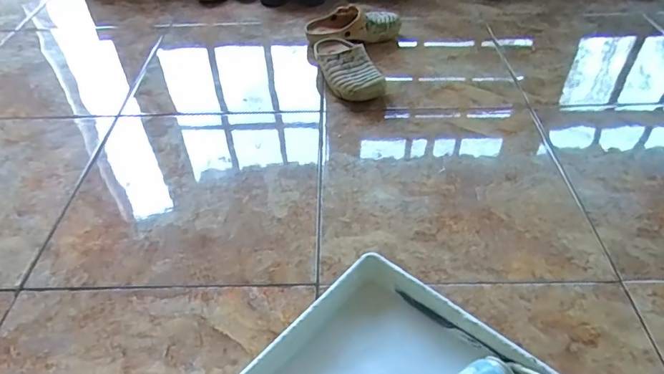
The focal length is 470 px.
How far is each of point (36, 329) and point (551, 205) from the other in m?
0.74

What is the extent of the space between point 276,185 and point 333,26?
20.50 inches

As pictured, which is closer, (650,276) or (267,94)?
(650,276)

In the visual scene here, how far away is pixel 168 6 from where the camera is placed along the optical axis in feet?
4.25

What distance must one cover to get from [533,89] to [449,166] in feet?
1.03

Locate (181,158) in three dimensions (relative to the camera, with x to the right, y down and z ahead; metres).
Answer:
(-0.265, -0.050, 0.829)

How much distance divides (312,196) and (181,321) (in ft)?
0.88

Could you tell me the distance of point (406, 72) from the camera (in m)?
1.01

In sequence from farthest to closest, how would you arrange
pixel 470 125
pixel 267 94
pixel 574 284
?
1. pixel 267 94
2. pixel 470 125
3. pixel 574 284

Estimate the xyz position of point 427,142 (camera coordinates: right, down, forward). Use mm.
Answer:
(169, -79, 836)

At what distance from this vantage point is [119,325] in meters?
0.59

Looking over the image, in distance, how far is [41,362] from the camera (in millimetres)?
561

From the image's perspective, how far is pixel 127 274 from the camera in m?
0.65

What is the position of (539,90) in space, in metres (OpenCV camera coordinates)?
(0.418, -0.194, 0.952)

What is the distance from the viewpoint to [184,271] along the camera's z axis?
0.65 metres

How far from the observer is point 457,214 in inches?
28.06

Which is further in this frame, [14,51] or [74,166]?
[14,51]

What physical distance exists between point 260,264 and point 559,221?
44.3 cm

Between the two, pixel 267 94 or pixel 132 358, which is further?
pixel 267 94

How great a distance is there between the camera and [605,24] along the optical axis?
110.6 centimetres

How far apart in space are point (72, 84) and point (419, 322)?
964 millimetres

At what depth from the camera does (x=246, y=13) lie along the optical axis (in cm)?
125.8

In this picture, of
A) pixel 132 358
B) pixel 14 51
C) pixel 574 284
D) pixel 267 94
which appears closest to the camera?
pixel 132 358
